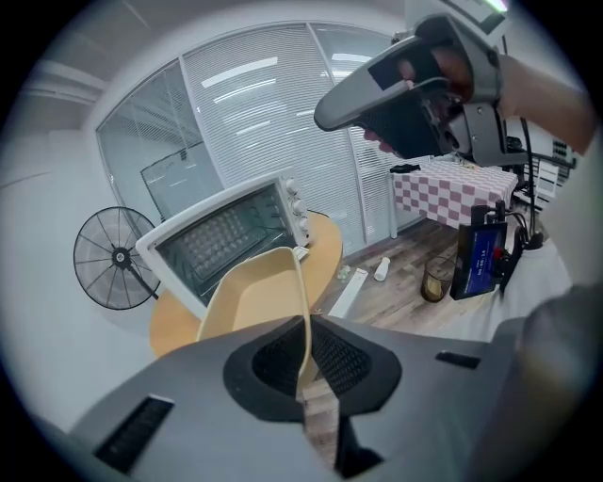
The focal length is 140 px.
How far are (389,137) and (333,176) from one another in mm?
1143

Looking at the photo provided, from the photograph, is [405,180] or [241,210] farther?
[405,180]

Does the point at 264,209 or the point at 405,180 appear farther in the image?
the point at 405,180

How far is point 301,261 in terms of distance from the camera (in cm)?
44.0

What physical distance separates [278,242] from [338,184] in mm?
963

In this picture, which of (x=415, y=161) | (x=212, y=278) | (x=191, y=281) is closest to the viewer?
(x=191, y=281)

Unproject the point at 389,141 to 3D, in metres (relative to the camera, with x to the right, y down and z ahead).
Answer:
(0.079, -0.093, 0.103)

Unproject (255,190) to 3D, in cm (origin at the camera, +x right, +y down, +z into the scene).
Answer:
(-11.8, -12.6, 32.5)

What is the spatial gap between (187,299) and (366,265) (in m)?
1.335

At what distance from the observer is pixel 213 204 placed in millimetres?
248

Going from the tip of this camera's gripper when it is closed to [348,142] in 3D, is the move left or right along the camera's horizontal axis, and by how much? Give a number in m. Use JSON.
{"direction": "right", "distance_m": 0.365}

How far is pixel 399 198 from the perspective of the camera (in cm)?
114.1

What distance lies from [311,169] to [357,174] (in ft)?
1.408

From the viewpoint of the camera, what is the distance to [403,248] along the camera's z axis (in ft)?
4.242

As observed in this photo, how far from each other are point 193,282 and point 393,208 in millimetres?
1634

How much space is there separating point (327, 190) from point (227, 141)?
34.56 inches

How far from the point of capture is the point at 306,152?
1.001 metres

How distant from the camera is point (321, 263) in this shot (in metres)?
0.404

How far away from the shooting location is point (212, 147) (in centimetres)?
81.3

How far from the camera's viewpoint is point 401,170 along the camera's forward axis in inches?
42.36

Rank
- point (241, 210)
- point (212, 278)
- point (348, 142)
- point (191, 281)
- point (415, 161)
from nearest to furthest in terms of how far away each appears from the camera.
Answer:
point (191, 281) → point (212, 278) → point (241, 210) → point (348, 142) → point (415, 161)

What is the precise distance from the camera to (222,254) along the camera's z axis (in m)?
0.499

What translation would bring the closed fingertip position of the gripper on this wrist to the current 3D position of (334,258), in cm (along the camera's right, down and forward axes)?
(8.2, -0.6, 29.4)

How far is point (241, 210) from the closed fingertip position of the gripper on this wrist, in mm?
531

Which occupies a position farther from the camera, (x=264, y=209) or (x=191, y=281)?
(x=264, y=209)

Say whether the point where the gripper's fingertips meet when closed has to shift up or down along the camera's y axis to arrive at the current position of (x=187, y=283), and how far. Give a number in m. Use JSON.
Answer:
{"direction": "down", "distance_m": 0.039}

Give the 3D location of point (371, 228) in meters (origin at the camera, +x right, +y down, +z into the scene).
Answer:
(0.721, -0.147, 1.426)
